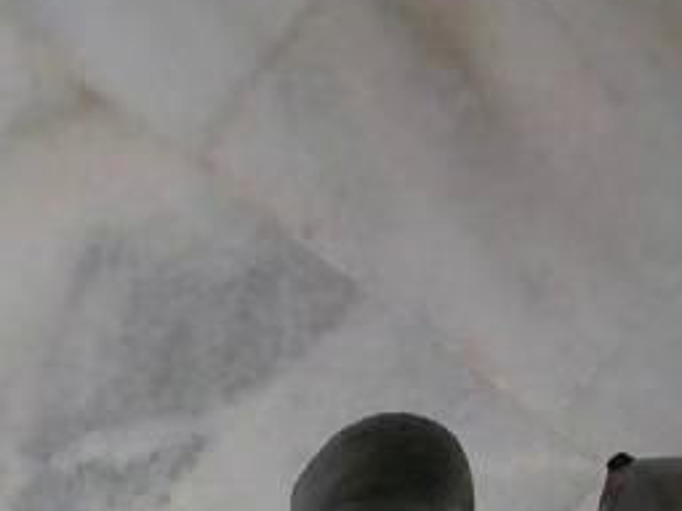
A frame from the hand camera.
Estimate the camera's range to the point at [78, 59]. 28.5 in
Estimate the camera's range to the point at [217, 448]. 26.6 in
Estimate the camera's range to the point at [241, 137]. 27.2 in
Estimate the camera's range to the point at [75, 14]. 28.6 in
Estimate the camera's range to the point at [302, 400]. 26.1 in
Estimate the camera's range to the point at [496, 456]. 24.8 in
